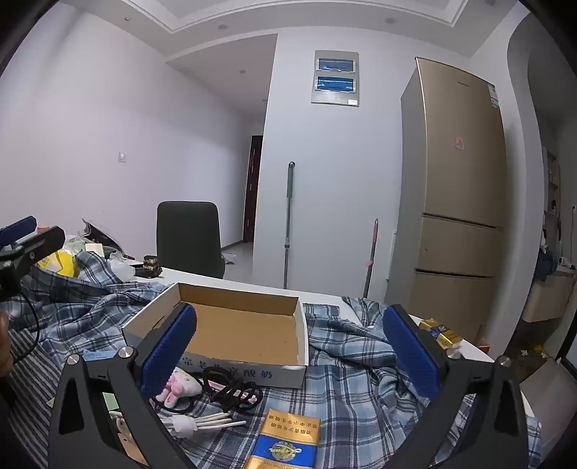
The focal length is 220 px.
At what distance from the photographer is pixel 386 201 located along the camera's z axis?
1311 millimetres

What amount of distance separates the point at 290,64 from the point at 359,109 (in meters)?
0.65

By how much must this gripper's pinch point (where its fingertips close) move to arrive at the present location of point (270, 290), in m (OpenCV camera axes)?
(-0.043, 0.083, 0.399)

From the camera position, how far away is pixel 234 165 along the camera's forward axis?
12.157ft

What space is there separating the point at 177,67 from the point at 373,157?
2327 millimetres

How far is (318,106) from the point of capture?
1.31 metres

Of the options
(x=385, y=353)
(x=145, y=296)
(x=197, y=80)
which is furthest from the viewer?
(x=197, y=80)

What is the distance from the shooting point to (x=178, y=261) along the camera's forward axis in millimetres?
1147

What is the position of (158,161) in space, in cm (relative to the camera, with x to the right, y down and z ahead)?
(-136.1, -84.4, 194.7)

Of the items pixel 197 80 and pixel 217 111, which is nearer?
pixel 197 80

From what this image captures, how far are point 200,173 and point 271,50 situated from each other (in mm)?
1833

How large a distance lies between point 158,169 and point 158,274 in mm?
1958

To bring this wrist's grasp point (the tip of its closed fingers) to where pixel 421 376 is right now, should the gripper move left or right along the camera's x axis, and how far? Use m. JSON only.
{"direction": "right", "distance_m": 0.052}

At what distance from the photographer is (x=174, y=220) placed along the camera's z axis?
107.6cm

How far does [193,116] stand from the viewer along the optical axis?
231.3 centimetres

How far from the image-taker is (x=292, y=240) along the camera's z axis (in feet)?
4.90

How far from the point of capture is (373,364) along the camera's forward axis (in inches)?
9.20

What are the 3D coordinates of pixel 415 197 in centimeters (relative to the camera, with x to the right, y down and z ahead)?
(63.3, -21.6, 94.8)

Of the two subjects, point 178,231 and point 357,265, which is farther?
point 357,265

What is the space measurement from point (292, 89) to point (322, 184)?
0.75 metres

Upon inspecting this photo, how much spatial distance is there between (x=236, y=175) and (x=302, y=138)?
8.863 feet

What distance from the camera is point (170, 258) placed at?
113.5 cm

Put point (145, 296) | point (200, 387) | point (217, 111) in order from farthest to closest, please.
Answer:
point (217, 111) > point (145, 296) > point (200, 387)

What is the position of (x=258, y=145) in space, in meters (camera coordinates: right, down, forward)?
(-0.580, -1.903, 4.132)

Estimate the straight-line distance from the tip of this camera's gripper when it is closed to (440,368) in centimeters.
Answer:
9.2

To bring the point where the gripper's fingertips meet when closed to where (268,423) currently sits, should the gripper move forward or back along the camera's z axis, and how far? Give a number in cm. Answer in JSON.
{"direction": "forward", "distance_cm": 2.2}

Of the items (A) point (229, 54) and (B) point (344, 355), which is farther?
(A) point (229, 54)
